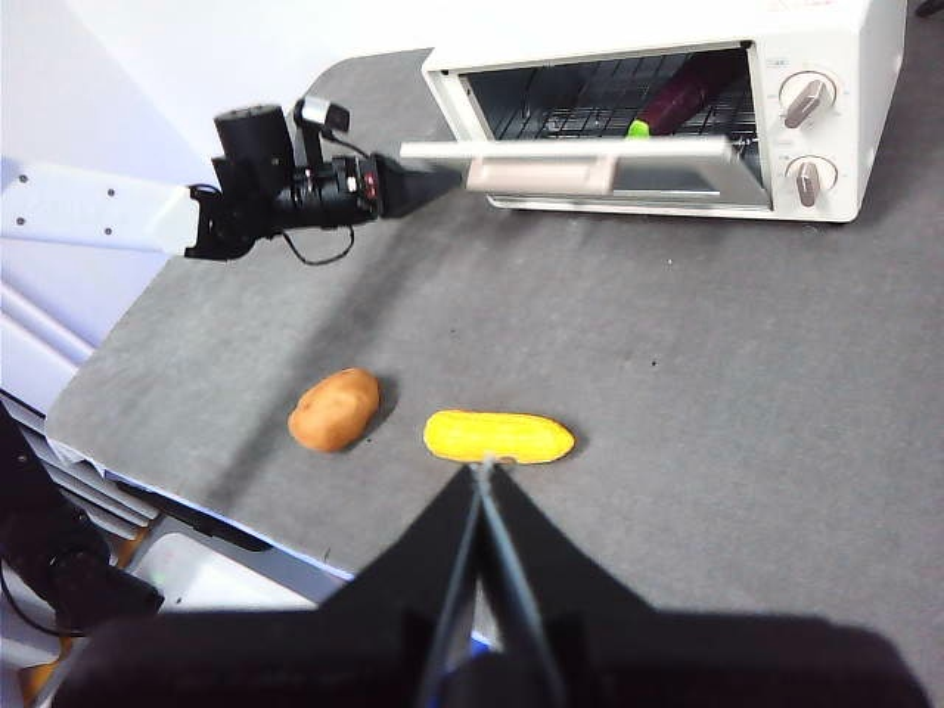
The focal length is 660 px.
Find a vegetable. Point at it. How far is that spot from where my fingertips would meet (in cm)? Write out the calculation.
Where the fingertips would meet: at (483, 480), depth ≈ 13.4 cm
Vegetable: at (463, 435), depth ≈ 55.6 cm
Forward = object depth - fingertip depth = 55.6 - 13.4 = 42.2 cm
Right of the fingertips ≈ -1.7 cm
Down from the fingertips ≈ 4.4 cm
Straight-line distance = sqrt(forward^2 + right^2 + down^2) = sqrt(42.2^2 + (-1.7)^2 + 4.4^2) = 42.5 cm
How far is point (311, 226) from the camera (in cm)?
62.8
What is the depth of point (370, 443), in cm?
64.2
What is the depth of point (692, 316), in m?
0.582
